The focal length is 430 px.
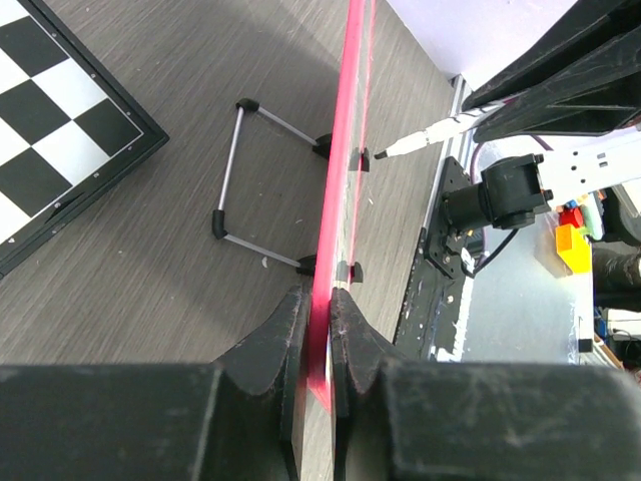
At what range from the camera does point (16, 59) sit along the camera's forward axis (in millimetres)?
295

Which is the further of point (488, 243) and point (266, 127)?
point (488, 243)

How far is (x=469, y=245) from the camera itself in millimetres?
660

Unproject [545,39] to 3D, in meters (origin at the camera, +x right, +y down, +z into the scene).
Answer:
(0.110, -0.098, 0.209)

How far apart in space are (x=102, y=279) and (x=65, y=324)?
39mm

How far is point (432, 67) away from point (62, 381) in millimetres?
797

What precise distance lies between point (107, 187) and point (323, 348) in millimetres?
257

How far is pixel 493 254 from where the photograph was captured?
66.3 cm

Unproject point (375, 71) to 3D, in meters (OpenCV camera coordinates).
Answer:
(0.078, -0.241, 0.617)

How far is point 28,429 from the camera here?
0.031 meters

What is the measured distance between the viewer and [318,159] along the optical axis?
19.50 inches

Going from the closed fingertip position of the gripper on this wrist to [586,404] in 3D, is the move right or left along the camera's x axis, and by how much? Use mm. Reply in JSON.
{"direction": "right", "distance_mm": 21}

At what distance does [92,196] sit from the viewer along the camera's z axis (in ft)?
1.015

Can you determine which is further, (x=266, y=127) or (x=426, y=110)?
(x=426, y=110)

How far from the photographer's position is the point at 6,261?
266mm

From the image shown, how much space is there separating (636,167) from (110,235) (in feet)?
1.749

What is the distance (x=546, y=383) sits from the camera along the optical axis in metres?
0.033

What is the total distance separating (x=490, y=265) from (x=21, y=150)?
64.5 cm

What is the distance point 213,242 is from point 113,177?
97 millimetres

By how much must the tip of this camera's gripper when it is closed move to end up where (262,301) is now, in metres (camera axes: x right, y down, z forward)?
(-0.052, 0.037, 0.252)

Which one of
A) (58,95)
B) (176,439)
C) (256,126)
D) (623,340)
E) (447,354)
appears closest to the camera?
(176,439)

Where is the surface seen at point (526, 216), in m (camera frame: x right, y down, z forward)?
(0.258, -0.029, 0.538)

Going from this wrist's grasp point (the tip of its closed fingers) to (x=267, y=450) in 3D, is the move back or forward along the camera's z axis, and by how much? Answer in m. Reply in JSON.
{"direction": "back", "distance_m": 0.086}

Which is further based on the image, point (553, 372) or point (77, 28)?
point (77, 28)

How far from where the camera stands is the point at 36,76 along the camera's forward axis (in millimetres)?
302

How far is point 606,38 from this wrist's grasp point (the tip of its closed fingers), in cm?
19.0

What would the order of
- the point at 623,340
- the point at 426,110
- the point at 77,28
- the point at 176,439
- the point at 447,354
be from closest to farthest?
the point at 176,439, the point at 77,28, the point at 447,354, the point at 426,110, the point at 623,340
